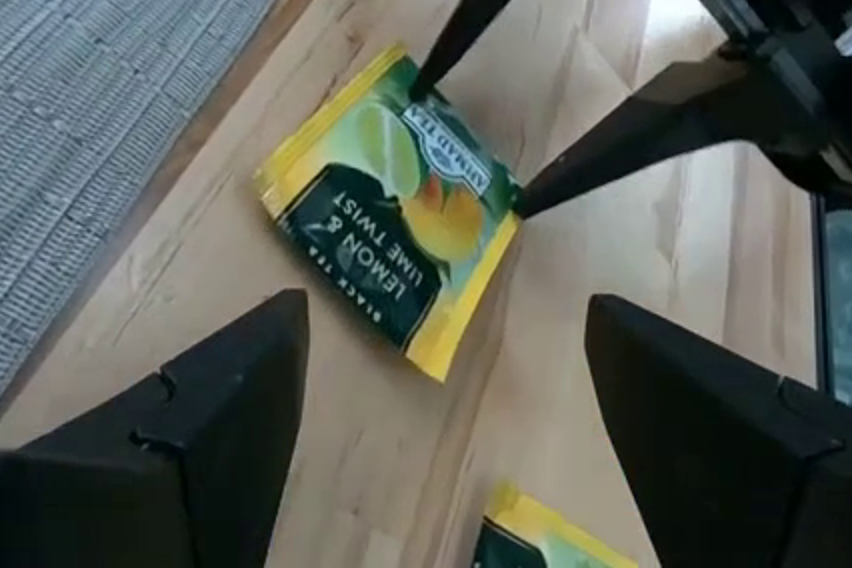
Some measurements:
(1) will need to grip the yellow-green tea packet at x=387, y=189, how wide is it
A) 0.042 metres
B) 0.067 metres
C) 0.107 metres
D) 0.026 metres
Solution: B) 0.067 metres
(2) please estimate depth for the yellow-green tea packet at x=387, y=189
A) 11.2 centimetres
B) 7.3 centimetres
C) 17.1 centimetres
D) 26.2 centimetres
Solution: C) 17.1 centimetres
